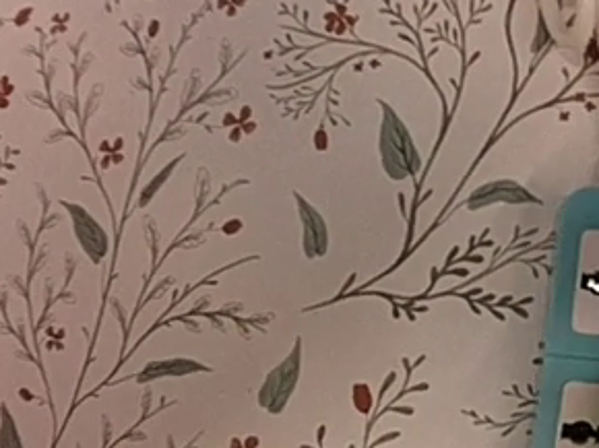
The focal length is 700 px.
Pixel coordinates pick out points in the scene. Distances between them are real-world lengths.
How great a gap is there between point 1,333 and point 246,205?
142 mm

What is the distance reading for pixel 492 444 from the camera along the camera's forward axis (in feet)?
0.797

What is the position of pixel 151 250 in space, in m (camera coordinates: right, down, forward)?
(-0.063, 0.011, 0.294)

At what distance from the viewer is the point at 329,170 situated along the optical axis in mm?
272

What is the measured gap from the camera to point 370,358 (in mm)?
260

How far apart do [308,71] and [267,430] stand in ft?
0.471

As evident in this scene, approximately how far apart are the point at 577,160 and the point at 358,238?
8.7cm

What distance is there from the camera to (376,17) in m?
0.272

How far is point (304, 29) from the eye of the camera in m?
0.281

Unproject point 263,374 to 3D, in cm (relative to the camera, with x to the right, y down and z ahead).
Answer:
(-1.5, 5.9, 27.3)

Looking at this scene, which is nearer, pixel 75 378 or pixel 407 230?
pixel 407 230

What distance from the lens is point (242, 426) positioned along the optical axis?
0.274 metres

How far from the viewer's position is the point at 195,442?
28.0 cm

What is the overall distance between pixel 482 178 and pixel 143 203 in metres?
0.141

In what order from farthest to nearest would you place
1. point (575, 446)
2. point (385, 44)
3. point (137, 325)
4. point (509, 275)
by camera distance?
point (137, 325), point (385, 44), point (509, 275), point (575, 446)

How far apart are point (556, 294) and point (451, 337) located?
5.1 cm

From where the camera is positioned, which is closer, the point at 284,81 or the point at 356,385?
the point at 356,385

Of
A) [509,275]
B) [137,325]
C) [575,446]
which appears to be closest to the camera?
[575,446]

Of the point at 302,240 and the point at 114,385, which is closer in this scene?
the point at 302,240

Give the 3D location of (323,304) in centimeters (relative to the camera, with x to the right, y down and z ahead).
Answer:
(0.9, 3.1, 26.8)

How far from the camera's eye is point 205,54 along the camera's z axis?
294mm

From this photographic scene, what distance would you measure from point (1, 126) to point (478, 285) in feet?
0.782

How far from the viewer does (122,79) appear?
0.307 m
